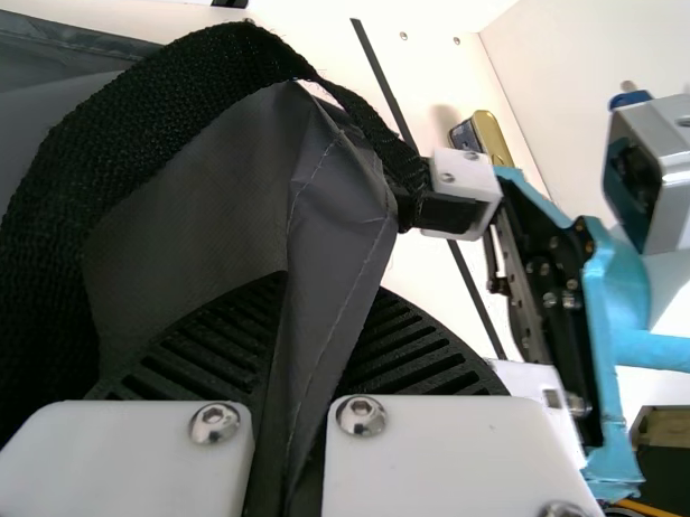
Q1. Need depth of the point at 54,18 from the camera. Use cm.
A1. 33 centimetres

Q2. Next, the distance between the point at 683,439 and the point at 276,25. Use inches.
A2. 91 inches

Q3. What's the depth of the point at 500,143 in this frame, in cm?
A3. 58 centimetres

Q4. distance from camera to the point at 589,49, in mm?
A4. 626 millimetres

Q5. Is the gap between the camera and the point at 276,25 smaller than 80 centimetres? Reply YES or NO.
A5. YES

